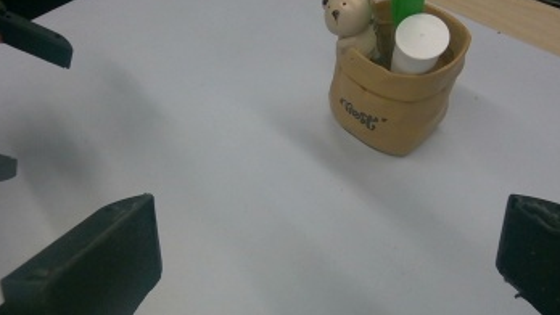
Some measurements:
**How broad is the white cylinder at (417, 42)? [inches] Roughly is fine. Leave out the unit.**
1

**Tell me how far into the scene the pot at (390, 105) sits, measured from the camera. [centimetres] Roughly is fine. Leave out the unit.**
21

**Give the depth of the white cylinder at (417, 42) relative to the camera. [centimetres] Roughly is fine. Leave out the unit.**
18

